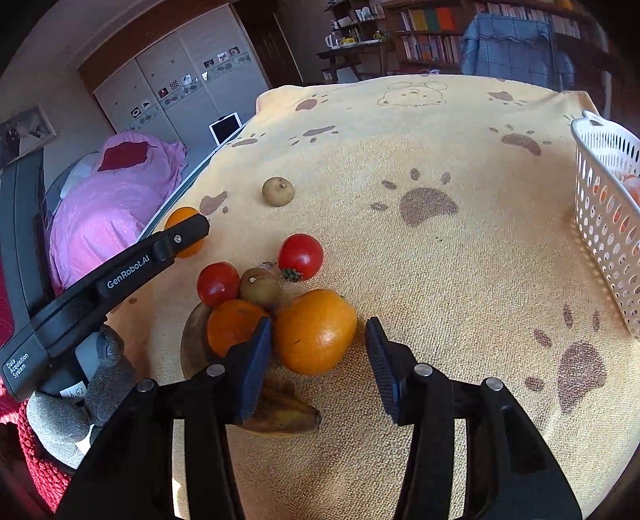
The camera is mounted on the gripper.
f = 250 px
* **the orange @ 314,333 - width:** 4 centimeters
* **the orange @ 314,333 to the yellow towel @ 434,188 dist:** 14 centimeters
